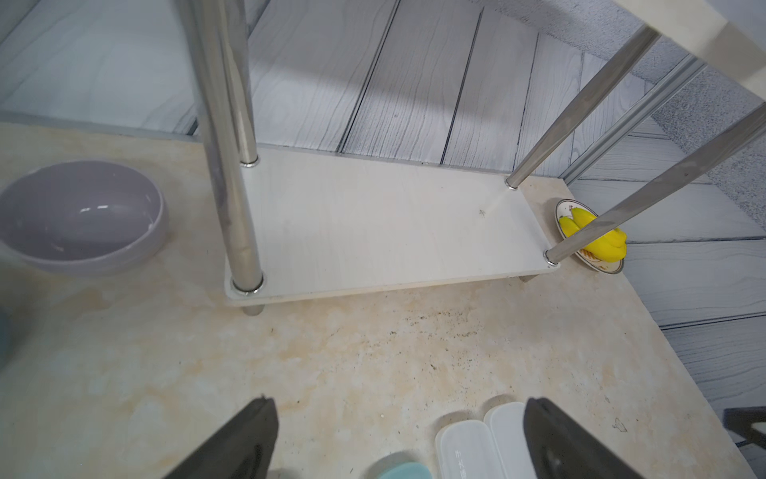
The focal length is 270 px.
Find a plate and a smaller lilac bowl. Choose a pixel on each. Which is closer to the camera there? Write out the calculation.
Plate: pixel (605, 266), depth: about 60.1 cm
Smaller lilac bowl: pixel (83, 213), depth: about 27.3 cm
Depths: 27.3 < 60.1
Closer: smaller lilac bowl
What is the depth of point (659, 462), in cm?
41.9
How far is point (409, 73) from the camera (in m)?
0.43
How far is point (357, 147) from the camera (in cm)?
51.0
